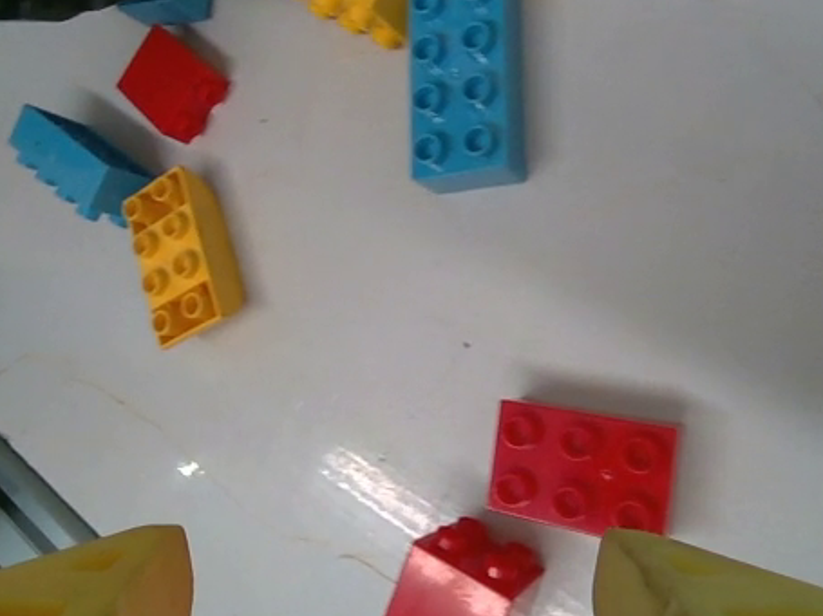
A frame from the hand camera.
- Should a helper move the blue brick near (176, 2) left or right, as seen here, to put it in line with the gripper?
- Right.
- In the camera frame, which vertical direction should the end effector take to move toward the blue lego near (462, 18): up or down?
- Up.
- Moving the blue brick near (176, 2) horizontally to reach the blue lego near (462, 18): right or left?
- Right.
